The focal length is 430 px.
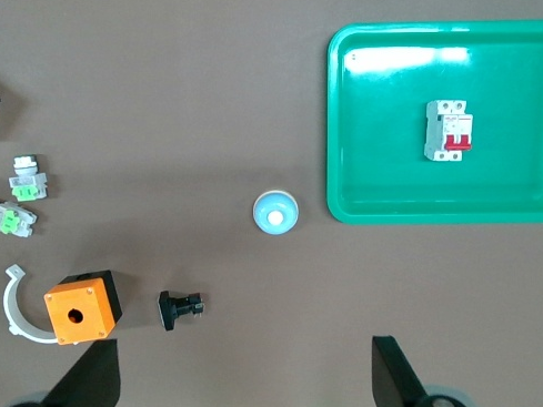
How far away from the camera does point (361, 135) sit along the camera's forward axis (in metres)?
0.593

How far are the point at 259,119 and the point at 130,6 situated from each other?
228mm

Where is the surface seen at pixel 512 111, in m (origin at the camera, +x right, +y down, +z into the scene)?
(0.329, -0.126, 0.577)

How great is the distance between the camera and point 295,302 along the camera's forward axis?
65.6 cm

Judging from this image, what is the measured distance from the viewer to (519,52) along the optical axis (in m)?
0.559

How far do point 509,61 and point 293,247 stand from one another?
38.9 centimetres

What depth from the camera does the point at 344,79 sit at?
575mm

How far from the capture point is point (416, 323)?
2.156ft

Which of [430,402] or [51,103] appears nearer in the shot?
[430,402]

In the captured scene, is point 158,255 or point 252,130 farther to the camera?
point 158,255

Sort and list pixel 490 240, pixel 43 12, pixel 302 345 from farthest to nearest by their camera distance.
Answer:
pixel 302 345
pixel 490 240
pixel 43 12

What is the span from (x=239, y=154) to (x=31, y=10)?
34.1 cm

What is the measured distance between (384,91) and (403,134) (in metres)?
0.065

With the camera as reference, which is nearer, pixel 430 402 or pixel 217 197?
pixel 430 402

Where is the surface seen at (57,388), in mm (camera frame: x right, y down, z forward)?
(-59, 51, 118)

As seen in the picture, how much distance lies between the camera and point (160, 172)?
2.022 ft

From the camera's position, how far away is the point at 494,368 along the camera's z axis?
2.200 feet

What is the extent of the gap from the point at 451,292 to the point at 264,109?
38.6 centimetres

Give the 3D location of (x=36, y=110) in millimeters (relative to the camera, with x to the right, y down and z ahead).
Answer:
(-333, -132, 601)

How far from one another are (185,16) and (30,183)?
31.7cm

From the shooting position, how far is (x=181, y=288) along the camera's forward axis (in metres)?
0.659

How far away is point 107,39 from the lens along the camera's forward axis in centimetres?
57.4

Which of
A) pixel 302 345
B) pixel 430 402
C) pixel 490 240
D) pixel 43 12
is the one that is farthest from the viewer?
pixel 302 345
